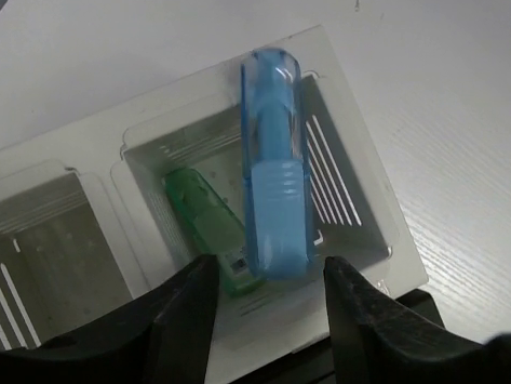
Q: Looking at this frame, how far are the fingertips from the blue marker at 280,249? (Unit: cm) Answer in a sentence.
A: Measured at the fingertips, my distance to the blue marker at 280,249 is 1.5 centimetres.
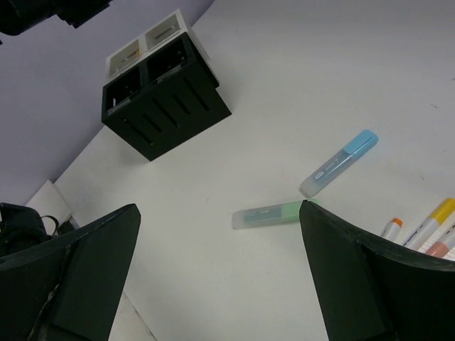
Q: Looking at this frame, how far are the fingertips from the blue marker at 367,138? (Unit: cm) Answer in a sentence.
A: Measured at the fingertips, my distance to the blue marker at 367,138 is 28.1 centimetres.
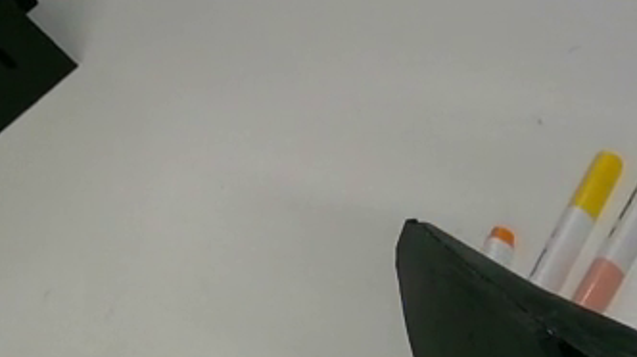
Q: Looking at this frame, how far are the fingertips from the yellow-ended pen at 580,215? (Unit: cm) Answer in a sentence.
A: Measured at the fingertips, my distance to the yellow-ended pen at 580,215 is 23.3 centimetres.
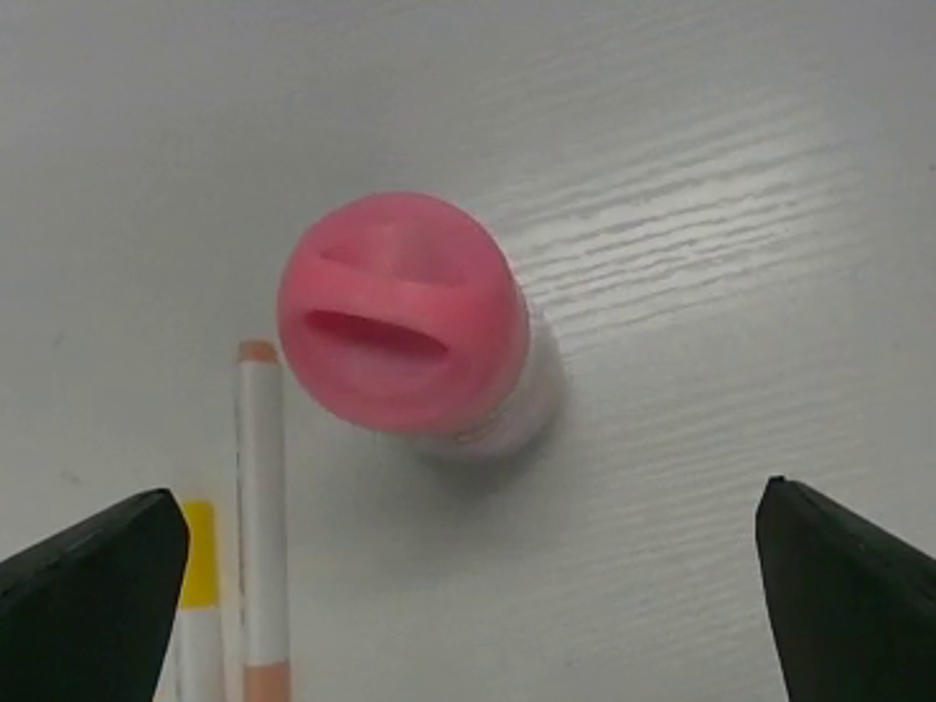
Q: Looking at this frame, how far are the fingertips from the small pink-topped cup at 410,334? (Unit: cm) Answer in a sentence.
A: Measured at the fingertips, my distance to the small pink-topped cup at 410,334 is 3.1 centimetres.
